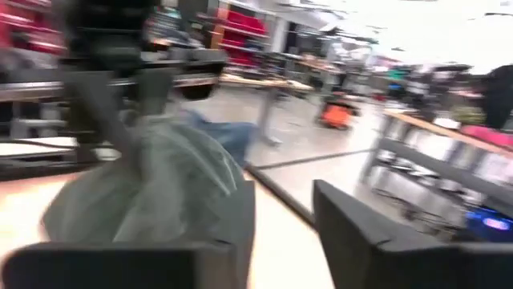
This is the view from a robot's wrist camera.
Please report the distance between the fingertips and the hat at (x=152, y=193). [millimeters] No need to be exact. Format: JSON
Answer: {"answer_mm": 96}
